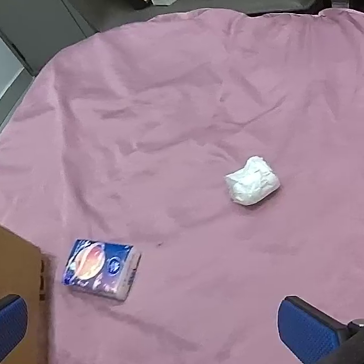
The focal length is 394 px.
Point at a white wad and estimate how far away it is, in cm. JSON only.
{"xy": [251, 181], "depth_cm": 33.9}
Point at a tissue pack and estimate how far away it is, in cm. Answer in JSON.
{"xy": [102, 270], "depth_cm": 37.3}
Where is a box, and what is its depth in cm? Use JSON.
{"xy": [14, 262], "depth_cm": 36.9}
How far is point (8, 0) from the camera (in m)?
1.363
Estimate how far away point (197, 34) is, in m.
0.530
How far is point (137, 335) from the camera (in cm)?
33.9
